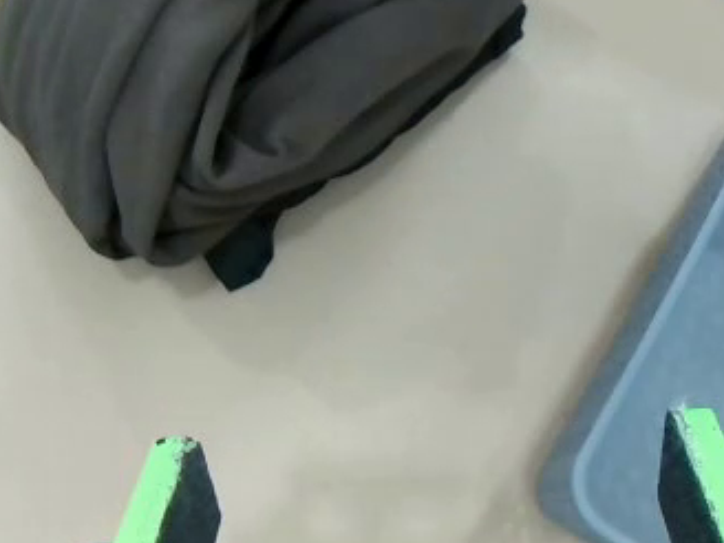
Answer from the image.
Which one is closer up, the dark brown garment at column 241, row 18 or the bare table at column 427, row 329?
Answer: The dark brown garment is nearer.
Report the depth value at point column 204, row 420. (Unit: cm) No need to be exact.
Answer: It's 42 cm away.
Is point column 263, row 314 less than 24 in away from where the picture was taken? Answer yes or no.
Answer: yes
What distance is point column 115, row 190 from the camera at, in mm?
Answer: That's 350 mm.
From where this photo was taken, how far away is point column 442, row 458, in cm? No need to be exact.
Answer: Somewhere near 42 cm.
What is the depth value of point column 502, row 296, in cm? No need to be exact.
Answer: Depth: 44 cm.
